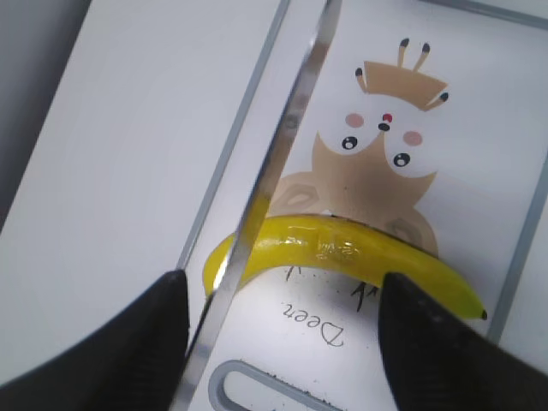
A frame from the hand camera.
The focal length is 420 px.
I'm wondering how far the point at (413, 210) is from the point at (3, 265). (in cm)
34.7 centimeters.

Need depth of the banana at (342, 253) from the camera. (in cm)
27.3 centimeters.

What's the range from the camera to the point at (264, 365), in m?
0.305 meters.

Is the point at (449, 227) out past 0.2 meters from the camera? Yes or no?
Yes.

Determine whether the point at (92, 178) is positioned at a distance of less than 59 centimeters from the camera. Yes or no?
Yes.

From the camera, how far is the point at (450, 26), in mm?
313 millimeters.

